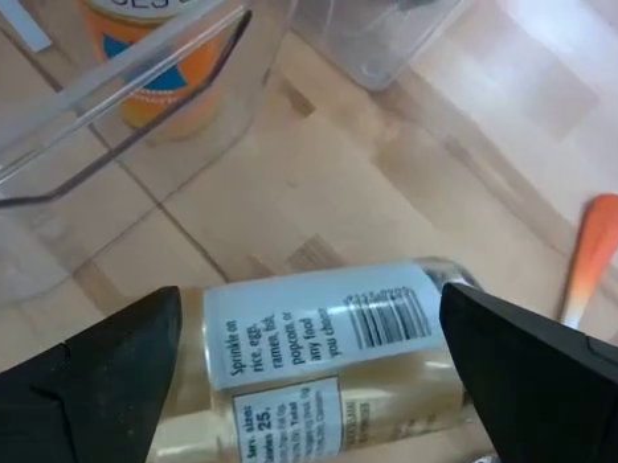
Query: Please estimate the fingertips' distance from the orange-tipped utensil at (592, 252).
Result: 17.4 centimetres.
